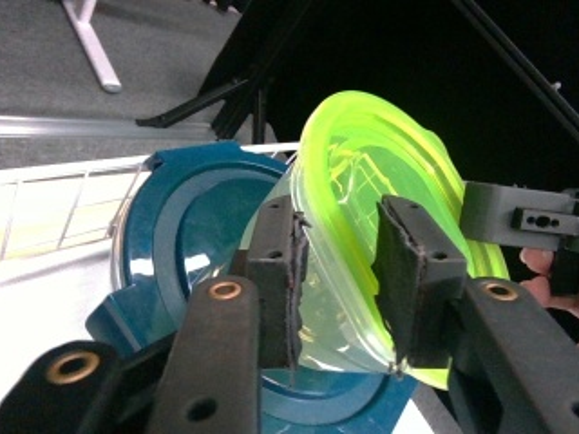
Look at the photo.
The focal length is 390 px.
Between the surface at (96, 111) and the surface at (505, 26), which is nearer the lens?
The surface at (505, 26)
If you measured straight from the surface at (455, 306) to the surface at (82, 89) with a ruler, what would you get?
5.2 feet
The surface at (505, 26) to the surface at (96, 111), how far?
4.2 feet
Along the viewing direction, how far away is the surface at (33, 69)?
4.4 feet
